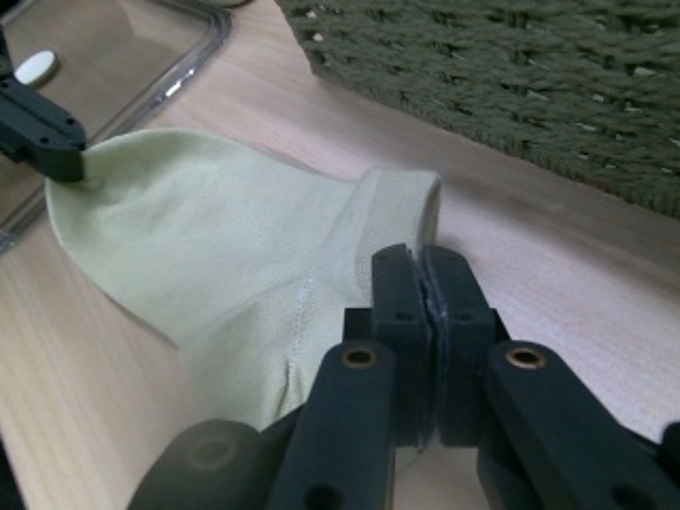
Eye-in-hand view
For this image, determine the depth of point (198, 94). 0.259 metres
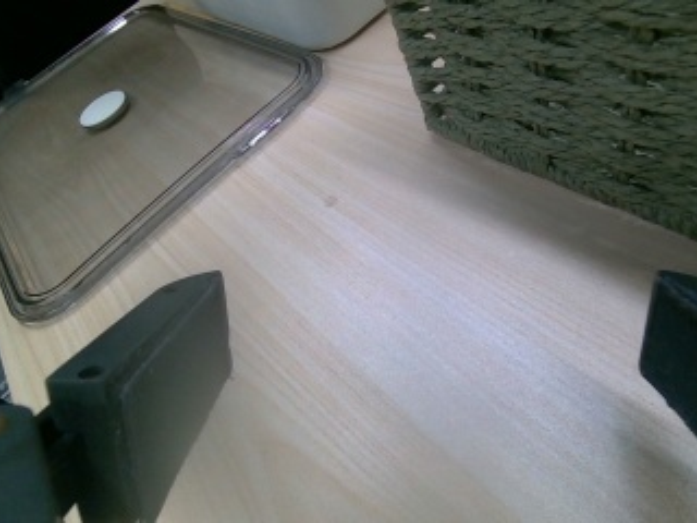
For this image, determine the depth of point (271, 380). 0.164 metres
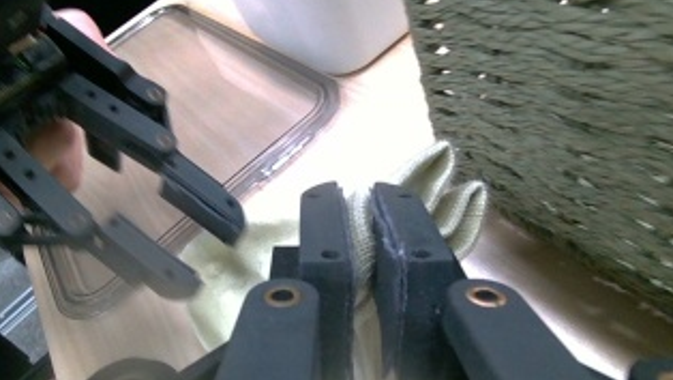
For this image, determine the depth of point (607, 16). 0.105 metres
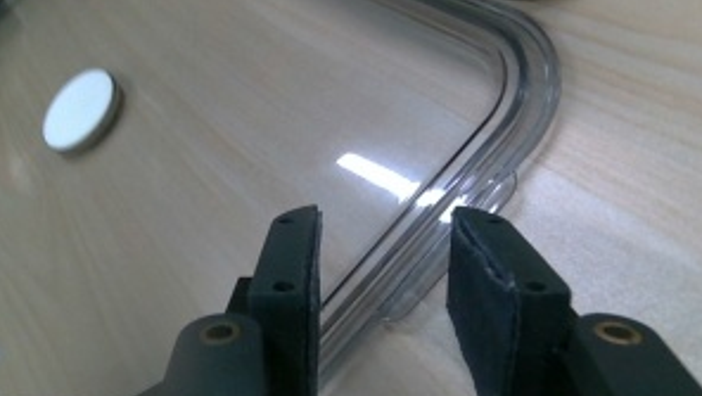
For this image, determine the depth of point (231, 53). 0.179 metres
